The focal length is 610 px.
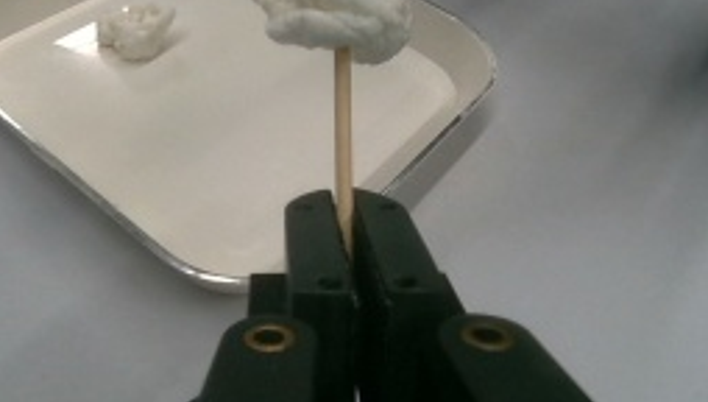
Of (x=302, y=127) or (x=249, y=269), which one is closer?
(x=249, y=269)

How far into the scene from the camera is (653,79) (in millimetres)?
274

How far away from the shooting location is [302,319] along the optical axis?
0.076 metres

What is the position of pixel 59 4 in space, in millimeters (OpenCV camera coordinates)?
(-110, -74, 214)

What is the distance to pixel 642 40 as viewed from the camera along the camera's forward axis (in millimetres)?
293

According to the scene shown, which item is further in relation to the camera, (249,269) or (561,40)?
(561,40)

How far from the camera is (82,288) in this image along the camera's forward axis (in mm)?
154

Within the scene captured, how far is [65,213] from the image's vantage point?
0.548ft

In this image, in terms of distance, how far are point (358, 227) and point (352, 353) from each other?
2.2 centimetres

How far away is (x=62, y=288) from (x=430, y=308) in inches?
4.59

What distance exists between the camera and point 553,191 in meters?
0.218

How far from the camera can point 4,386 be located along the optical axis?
0.134 m

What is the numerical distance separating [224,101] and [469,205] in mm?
90

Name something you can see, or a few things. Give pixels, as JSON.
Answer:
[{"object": "thin wooden skewer", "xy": [341, 129]}]

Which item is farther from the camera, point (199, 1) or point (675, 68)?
point (675, 68)

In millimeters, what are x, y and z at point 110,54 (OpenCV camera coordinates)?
(-87, -53, 208)

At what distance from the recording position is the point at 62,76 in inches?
7.72
